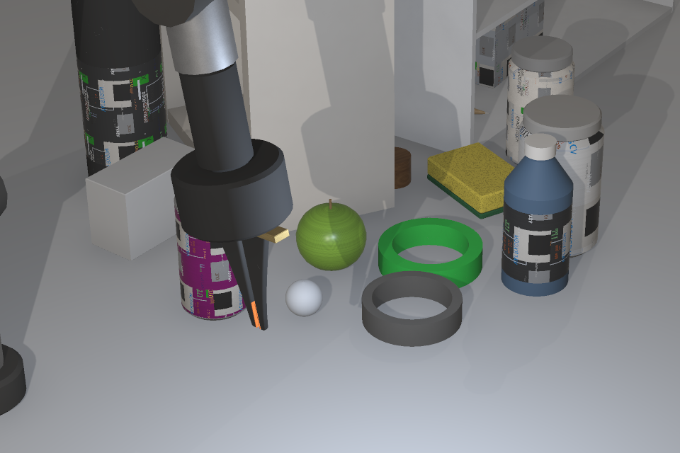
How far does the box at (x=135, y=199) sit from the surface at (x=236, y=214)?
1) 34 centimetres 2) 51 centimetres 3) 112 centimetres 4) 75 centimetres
2
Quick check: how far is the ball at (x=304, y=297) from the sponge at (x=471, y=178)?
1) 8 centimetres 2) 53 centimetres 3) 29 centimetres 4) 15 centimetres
3
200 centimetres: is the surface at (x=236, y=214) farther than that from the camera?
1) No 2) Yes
1
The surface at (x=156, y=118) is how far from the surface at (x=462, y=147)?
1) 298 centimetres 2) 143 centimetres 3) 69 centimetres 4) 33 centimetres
4
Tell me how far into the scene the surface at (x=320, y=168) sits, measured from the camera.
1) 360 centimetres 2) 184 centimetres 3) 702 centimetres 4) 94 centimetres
2
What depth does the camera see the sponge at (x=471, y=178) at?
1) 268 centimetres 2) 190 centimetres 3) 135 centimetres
2
